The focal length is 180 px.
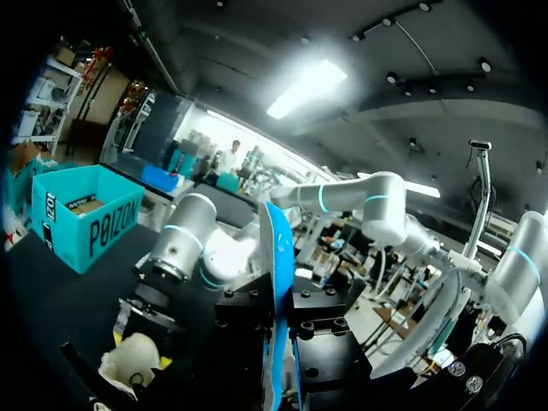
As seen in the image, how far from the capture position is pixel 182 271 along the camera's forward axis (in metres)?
0.293

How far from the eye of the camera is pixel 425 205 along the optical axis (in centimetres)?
322.8

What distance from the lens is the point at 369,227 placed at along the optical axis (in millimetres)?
436

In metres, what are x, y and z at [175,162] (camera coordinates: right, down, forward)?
(-1.162, -0.543, 1.763)

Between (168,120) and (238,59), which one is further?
(238,59)

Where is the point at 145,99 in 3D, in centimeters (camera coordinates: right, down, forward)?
(-283.6, -234.8, 250.2)

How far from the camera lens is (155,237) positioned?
2.009ft

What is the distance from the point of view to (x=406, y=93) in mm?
1271

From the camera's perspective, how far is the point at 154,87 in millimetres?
2675

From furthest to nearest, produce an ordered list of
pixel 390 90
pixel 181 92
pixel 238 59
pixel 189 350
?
1. pixel 181 92
2. pixel 238 59
3. pixel 390 90
4. pixel 189 350

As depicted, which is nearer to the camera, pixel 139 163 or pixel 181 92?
pixel 139 163

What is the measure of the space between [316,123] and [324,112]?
27.3 cm

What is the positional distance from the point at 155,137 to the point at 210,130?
2.417 meters

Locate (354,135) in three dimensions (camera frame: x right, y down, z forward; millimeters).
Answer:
(1418, -1405, 3003)

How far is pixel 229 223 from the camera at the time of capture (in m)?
1.452

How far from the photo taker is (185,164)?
71.78 inches

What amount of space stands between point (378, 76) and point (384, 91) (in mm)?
237

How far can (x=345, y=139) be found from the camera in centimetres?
329.9

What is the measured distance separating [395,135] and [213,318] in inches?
122.13

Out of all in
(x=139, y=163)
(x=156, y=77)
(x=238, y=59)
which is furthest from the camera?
(x=156, y=77)

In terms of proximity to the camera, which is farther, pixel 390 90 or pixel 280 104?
pixel 280 104

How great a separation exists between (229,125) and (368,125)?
3.050 m

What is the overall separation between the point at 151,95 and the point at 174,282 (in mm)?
4309
